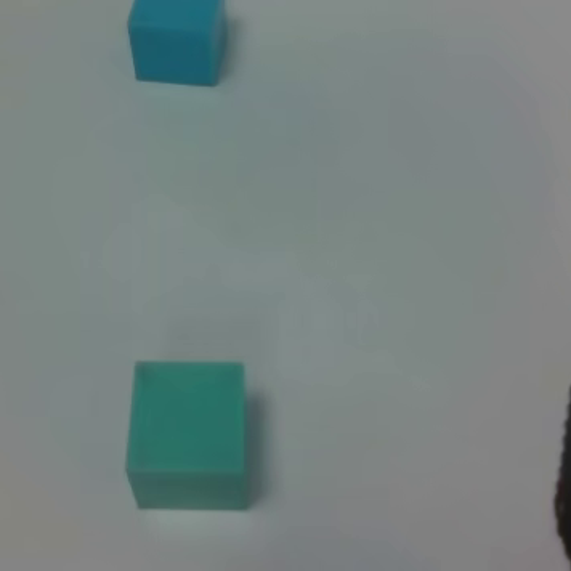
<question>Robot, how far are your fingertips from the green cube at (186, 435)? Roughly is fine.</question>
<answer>8 in</answer>
